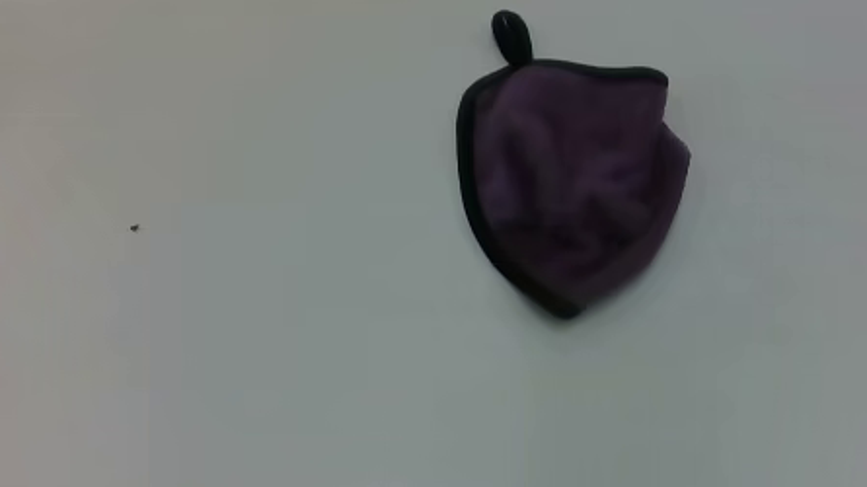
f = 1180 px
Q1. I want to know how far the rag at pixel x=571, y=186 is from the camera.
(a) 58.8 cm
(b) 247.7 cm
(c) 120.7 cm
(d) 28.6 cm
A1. (a) 58.8 cm

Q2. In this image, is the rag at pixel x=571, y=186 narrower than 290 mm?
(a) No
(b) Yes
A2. (b) Yes

